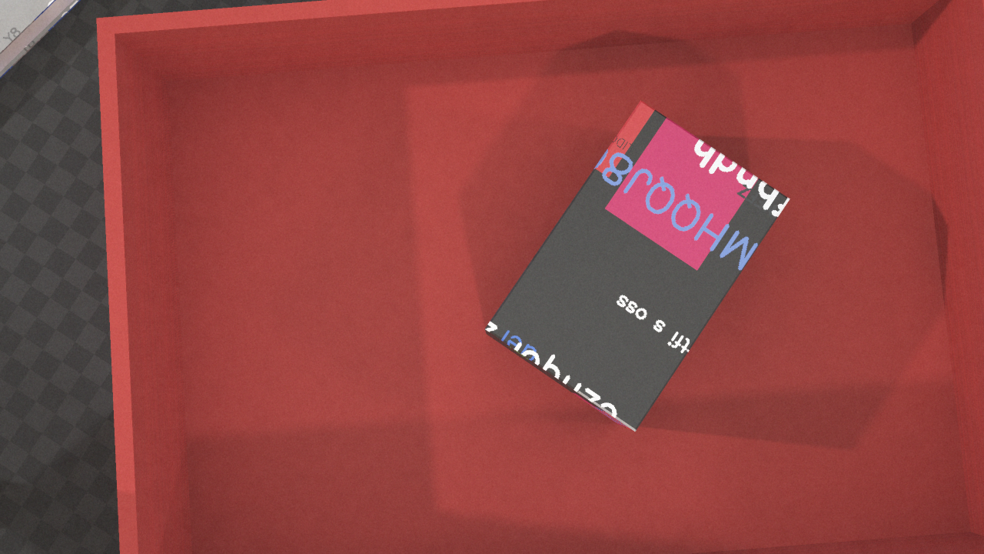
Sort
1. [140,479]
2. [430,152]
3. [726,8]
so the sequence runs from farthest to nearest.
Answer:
[430,152] → [726,8] → [140,479]

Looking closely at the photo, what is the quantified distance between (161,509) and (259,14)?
0.710 ft

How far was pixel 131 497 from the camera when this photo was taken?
42.2cm

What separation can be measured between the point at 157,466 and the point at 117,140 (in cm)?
14.0

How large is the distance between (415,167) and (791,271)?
0.617 feet

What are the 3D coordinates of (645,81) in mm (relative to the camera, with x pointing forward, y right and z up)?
(509, 75, 96)

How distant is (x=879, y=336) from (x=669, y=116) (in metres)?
0.15

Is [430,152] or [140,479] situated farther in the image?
[430,152]

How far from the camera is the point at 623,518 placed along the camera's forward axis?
1.609 feet

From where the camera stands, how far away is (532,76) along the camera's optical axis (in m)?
0.51

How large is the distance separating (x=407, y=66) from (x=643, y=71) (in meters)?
0.12

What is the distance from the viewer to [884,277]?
50.0 centimetres

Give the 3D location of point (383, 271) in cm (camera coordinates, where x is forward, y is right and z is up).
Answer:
(50.2, -5.2, 0.2)

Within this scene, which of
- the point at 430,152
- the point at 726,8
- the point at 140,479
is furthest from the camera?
the point at 430,152

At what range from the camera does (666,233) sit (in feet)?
1.44

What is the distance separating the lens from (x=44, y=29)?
51.6 cm

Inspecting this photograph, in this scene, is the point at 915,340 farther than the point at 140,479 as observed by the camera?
Yes

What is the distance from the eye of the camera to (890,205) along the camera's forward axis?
0.50 metres

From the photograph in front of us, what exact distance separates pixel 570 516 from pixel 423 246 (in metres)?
0.15

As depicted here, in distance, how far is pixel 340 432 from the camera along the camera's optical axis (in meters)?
0.49

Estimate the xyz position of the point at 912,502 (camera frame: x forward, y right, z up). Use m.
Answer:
(0.490, 0.198, -0.106)

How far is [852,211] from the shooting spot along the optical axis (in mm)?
503
